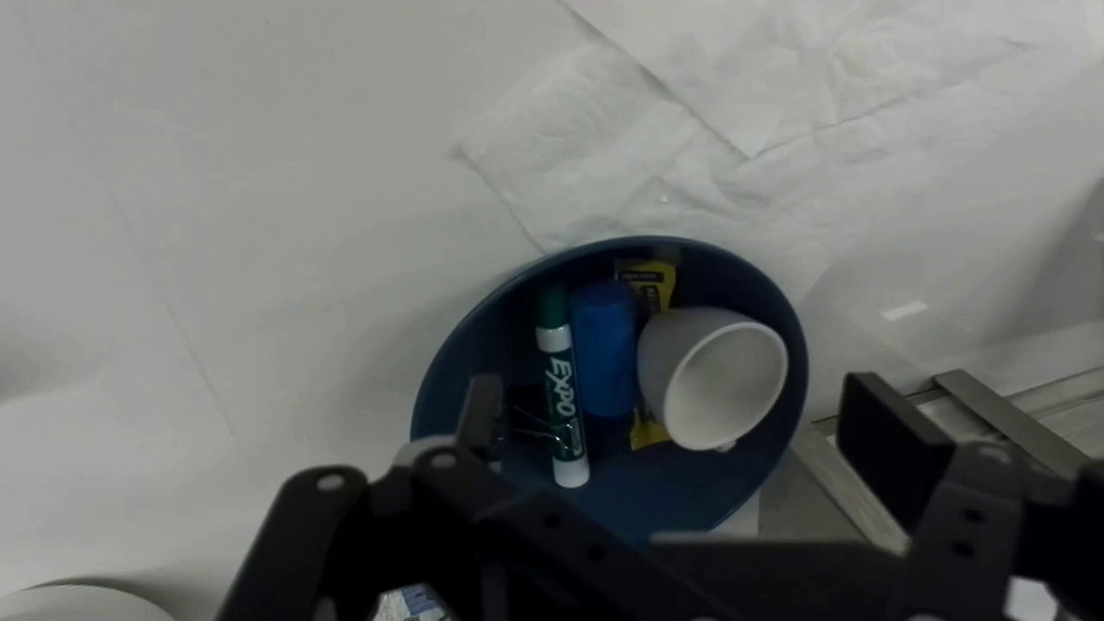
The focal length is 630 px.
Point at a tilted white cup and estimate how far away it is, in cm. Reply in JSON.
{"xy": [721, 379], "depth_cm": 28.8}
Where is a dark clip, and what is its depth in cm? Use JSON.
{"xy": [527, 409], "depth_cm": 32.6}
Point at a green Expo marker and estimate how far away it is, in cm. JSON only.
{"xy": [563, 388], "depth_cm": 30.6}
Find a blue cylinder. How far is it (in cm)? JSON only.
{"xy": [603, 354], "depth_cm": 30.0}
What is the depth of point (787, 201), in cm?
31.0
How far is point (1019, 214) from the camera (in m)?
0.348
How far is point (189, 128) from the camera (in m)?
0.236
